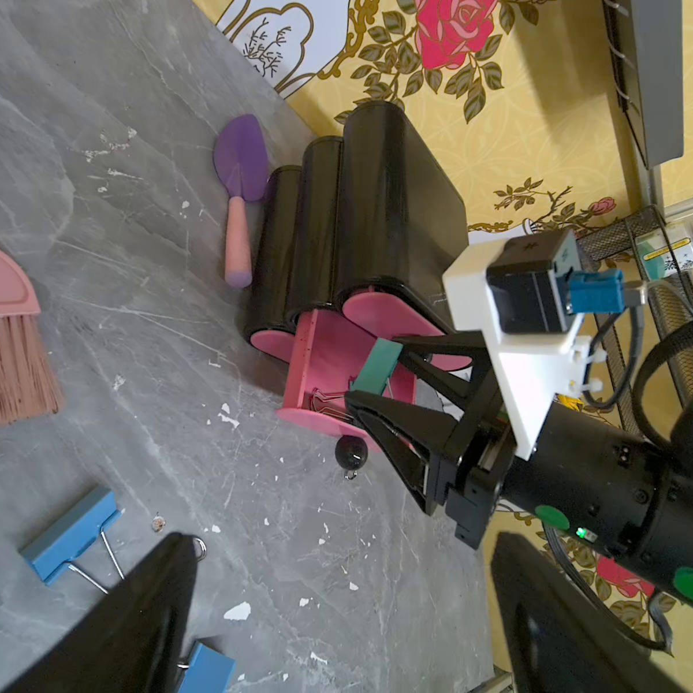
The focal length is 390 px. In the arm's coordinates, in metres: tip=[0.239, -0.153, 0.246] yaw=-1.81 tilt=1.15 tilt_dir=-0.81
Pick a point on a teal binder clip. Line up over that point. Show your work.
Teal binder clip: pixel (375, 367)
Spot straight below the gripper: (34, 532)
Error right in the picture ≈ 0.119 m
Error up in the picture ≈ 0.093 m
Picture right, in the arm's axes = (cos(yaw), sin(yaw)) = (cos(-1.81), sin(-1.81)) = (-0.237, -0.972)
Picture up, in the arm's axes = (-sin(yaw), cos(yaw)) = (0.972, -0.237)
Move = error right × picture right + error up × picture up = 0.119 × (-0.237, -0.972) + 0.093 × (0.972, -0.237) = (0.062, -0.138) m
New position = tip + move = (0.239, -0.153) + (0.062, -0.138) = (0.301, -0.291) m
Distance to move = √(0.062² + (-0.138)²) = 0.151 m
Lined up to begin with (within 0.02 m)? 0.151 ≥ 0.02, so no
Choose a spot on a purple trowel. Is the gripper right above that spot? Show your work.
Purple trowel: pixel (240, 179)
Spot straight below the gripper: (34, 532)
Error right in the picture ≈ 0.103 m
Error up in the picture ≈ 0.330 m
Picture right, in the arm's axes = (cos(yaw), sin(yaw)) = (cos(-1.81), sin(-1.81)) = (-0.237, -0.972)
Picture up, in the arm's axes = (-sin(yaw), cos(yaw)) = (0.972, -0.237)
Move = error right × picture right + error up × picture up = 0.103 × (-0.237, -0.972) + 0.330 × (0.972, -0.237) = (0.296, -0.178) m
New position = tip + move = (0.239, -0.153) + (0.296, -0.178) = (0.535, -0.331) m
Distance to move = √(0.296² + (-0.178)²) = 0.345 m
Lined up (within 0.02 m)? 0.345 ≥ 0.02, so no
